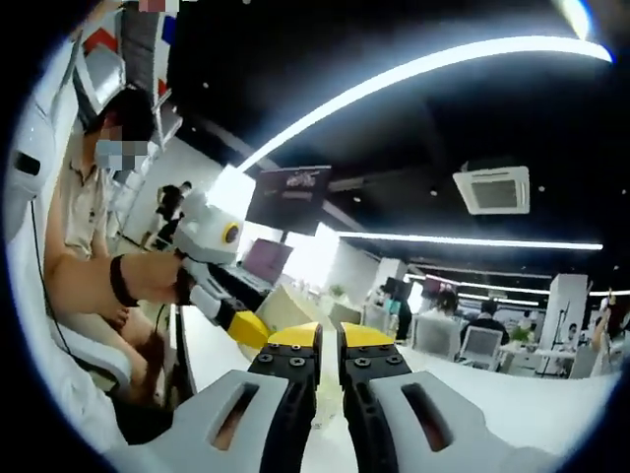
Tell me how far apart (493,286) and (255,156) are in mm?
6816

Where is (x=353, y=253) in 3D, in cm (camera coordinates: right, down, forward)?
(82.5, 73.3, 633.1)

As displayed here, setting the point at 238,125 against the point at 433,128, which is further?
the point at 238,125

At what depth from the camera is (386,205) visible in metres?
3.910

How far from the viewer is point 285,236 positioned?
1212 mm

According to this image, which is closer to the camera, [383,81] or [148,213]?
[383,81]

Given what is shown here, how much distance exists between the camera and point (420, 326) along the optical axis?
4.722ft

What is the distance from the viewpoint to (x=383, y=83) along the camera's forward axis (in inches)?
56.27

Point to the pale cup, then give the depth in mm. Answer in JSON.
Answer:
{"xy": [287, 307], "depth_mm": 180}

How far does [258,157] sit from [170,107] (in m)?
2.037

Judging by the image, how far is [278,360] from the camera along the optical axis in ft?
0.240

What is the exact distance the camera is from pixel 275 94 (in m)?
2.297

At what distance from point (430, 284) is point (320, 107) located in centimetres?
282.3

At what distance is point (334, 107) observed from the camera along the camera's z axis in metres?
1.930

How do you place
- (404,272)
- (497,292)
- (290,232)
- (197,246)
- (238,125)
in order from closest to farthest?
(197,246)
(290,232)
(238,125)
(497,292)
(404,272)

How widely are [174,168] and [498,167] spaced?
5.756 metres

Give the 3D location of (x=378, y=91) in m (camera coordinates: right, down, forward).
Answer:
(0.543, -1.462, 1.802)

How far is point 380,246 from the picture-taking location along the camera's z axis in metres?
6.052
